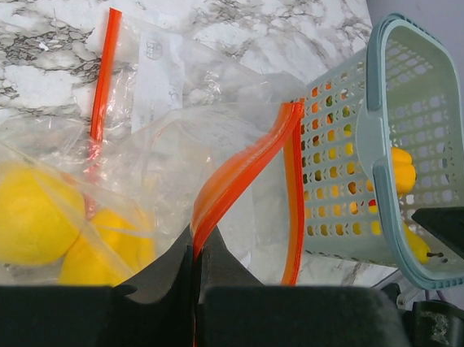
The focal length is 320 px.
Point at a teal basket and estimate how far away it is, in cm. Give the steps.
Location: (344, 128)
Opposite edges: (380, 22), (390, 265)
Apparent span = √((390 - 380)² + (265 - 22)²) = 243 px
Real span ≈ 24.8 cm
Depth = focal length × real span / apparent span = 320 × 24.8 / 243 = 32.7 cm
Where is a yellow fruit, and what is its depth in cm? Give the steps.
Location: (16, 223)
Opposite edges: (7, 263), (34, 166)
Apparent span = √((34 - 7)² + (263 - 166)²) = 101 px
Real span ≈ 7.8 cm
Depth = focal length × real span / apparent span = 320 × 7.8 / 101 = 24.7 cm
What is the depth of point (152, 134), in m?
0.35
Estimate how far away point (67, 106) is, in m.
0.31
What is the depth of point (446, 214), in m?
0.28
